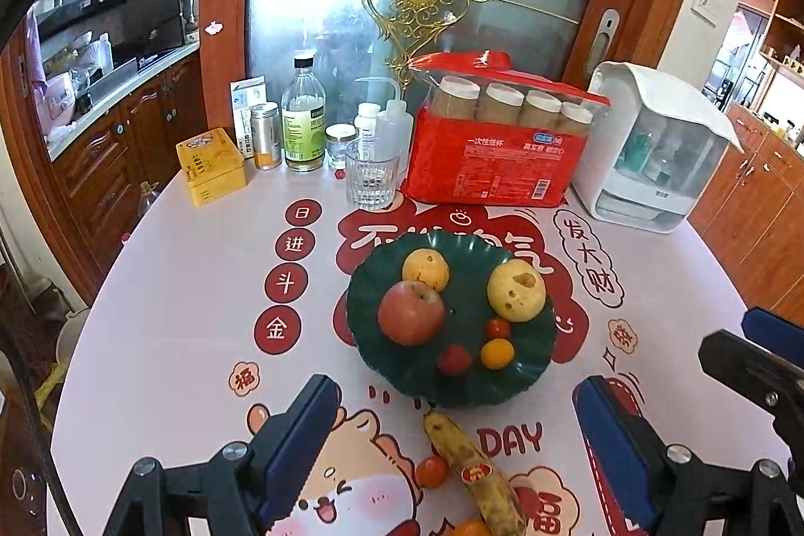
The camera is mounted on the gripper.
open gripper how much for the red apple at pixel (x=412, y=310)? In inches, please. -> 2.5 inches.
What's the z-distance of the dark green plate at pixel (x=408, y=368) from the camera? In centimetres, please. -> 34.5 centimetres.
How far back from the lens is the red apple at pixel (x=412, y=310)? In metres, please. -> 0.335 metres.
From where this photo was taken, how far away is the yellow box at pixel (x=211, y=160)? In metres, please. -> 0.452 metres.
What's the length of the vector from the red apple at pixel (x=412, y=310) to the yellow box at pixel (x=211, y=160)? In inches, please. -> 17.3 inches.
